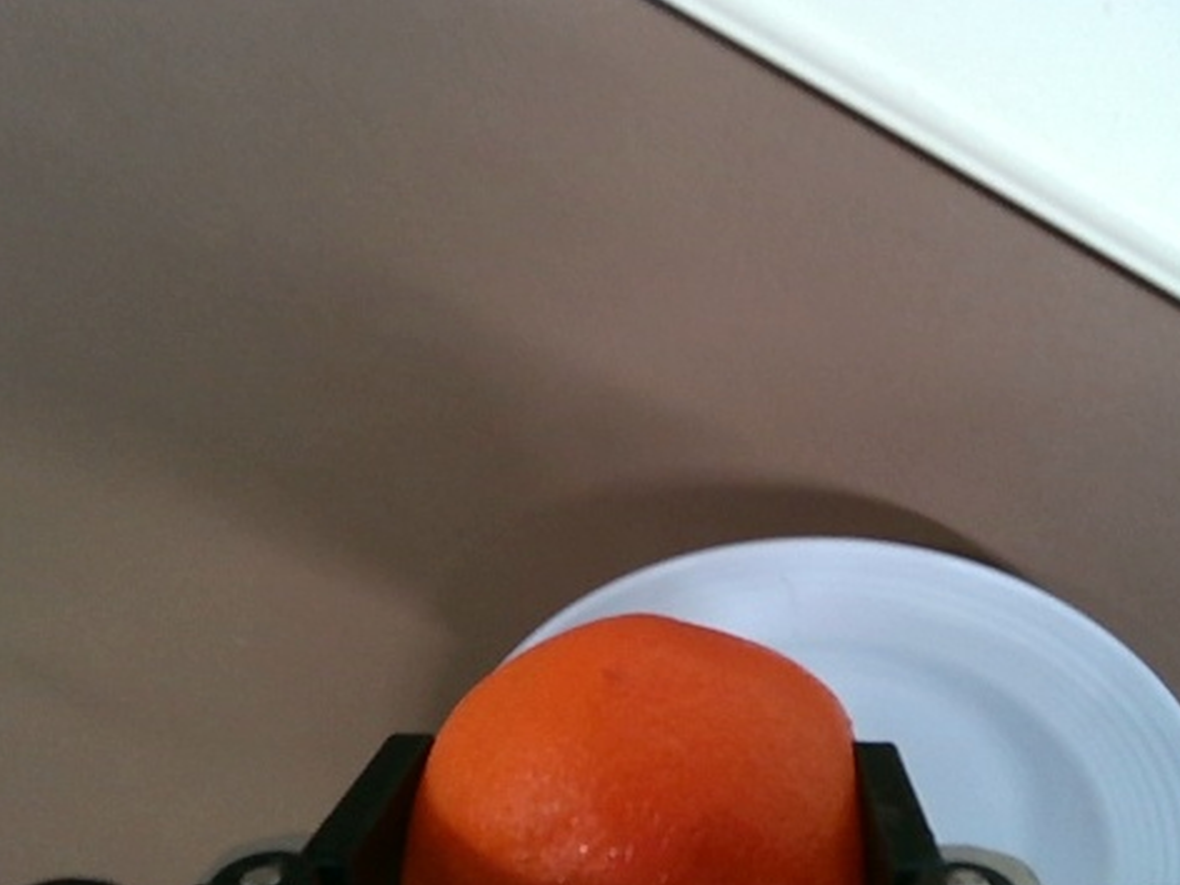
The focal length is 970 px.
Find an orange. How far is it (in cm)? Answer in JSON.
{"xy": [636, 848], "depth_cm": 11.9}
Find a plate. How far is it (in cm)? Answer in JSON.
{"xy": [1053, 756], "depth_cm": 25.8}
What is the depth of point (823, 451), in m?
0.254
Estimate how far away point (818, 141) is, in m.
0.228
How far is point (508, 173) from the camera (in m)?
0.238
